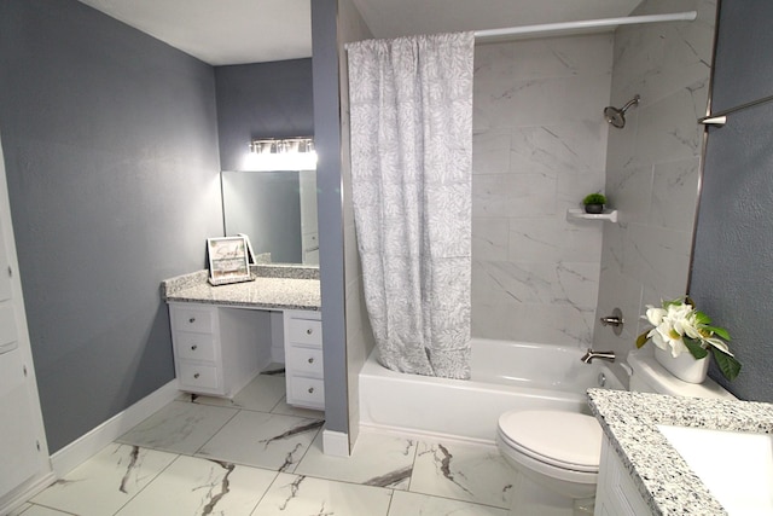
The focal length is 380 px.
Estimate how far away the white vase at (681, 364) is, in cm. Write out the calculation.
Edge pixels: (654, 356), (708, 367)
Actual size: about 18.6 cm
Apparent size = sqrt((708 - 654)^2 + (367 - 356)^2) = 55 px
Distance = focal length * actual size / apparent size = 380 * 18.6 / 55 = 128.5 cm
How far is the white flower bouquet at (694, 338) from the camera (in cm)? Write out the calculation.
Edge pixels: (637, 337), (740, 372)
Actual size: about 36.0 cm
Apparent size = sqrt((740 - 637)^2 + (372 - 337)^2) = 109 px
Distance = focal length * actual size / apparent size = 380 * 36.0 / 109 = 125.5 cm
